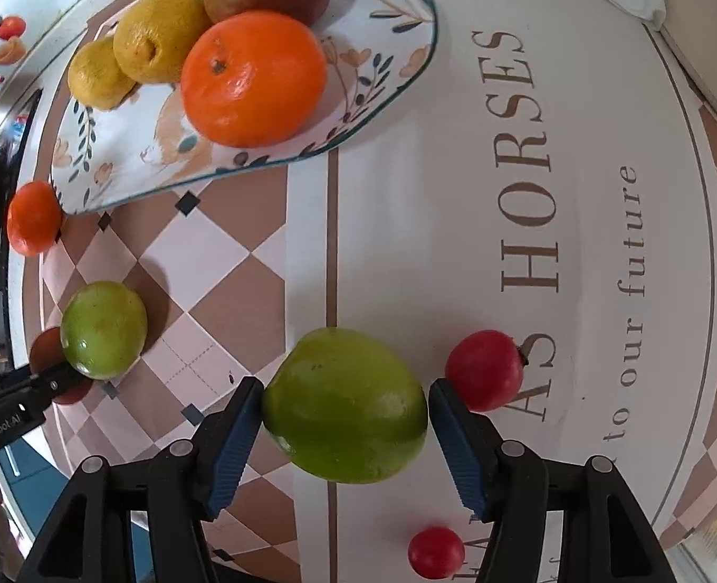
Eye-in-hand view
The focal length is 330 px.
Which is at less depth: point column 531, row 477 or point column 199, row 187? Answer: point column 531, row 477
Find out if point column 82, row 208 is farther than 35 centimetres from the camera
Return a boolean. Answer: false
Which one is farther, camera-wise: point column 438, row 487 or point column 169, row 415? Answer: point column 169, row 415
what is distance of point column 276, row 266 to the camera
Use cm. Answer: 14.9
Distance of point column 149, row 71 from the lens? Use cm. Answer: 11.7
